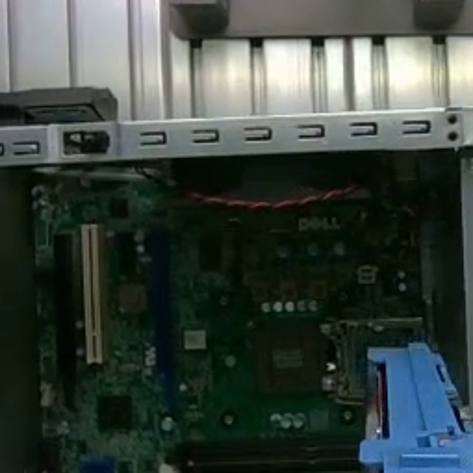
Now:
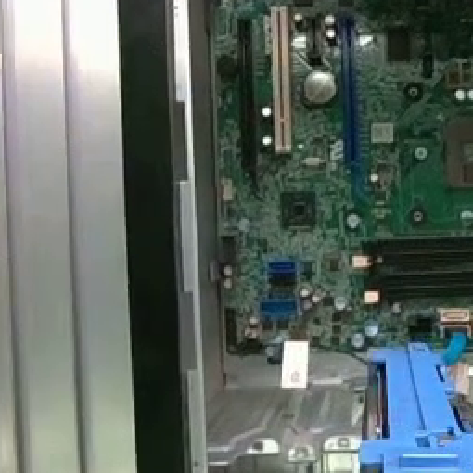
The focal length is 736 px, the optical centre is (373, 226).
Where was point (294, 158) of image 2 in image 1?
[110, 364]
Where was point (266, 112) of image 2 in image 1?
[78, 324]
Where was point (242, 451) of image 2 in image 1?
out of view
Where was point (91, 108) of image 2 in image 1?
out of view
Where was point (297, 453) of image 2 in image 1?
out of view
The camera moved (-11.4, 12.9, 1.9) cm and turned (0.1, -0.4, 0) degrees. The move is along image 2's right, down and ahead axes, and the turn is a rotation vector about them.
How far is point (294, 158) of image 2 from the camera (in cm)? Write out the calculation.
Match in image 1: (110, 364)
Lens distortion: small
Without the rotation = (110, 364) rotated by (-0.1, 0.4, 0) degrees = (116, 365)
Disparity in y = 365 - 158 = 207 px
Pixels from centre = 365 - 226 = 139 px
Depth = (focal length * move down - pixels from centre * move ahead) / disparity = (736 * 12.9 - 139 * 1.9) / 207 = (9494.4 - 264.1) / 207 = 9230.3 / 207 = 44.6 cm
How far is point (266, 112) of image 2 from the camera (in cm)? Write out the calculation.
Match in image 1: (78, 324)
Lens distortion: small
Without the rotation = (78, 324) rotated by (-0.1, 0.4, 0) degrees = (84, 325)
Disparity in y = 325 - 112 = 213 px
Pixels from centre = 325 - 226 = 99 px
Depth = (focal length * move down - pixels from centre * move ahead) / disparity = (736 * 12.9 - 99 * 1.9) / 213 = (9494.4 - 188.1) / 213 = 9306.3 / 213 = 43.7 cm
